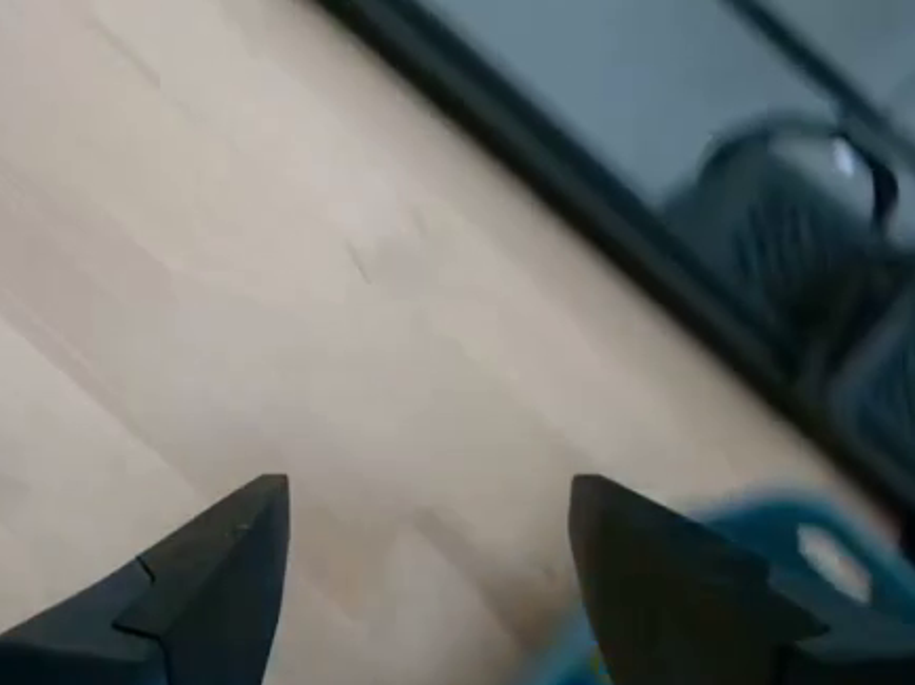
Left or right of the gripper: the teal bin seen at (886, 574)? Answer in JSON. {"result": "right"}
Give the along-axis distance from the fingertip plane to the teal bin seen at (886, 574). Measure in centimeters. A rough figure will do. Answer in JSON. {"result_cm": 7}
